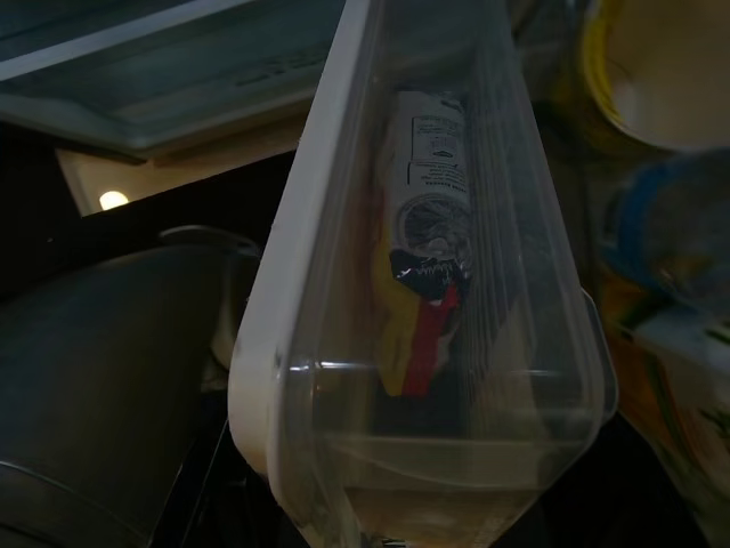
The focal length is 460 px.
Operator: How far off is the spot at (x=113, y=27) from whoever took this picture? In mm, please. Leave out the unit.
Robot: 304
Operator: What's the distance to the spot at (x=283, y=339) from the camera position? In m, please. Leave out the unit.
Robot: 0.067
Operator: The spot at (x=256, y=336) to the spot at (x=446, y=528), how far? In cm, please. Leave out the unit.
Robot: 6.4
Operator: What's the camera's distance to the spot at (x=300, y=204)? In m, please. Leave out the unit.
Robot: 0.091
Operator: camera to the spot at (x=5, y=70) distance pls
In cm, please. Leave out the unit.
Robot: 30.0
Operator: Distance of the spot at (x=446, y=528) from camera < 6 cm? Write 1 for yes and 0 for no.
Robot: 0
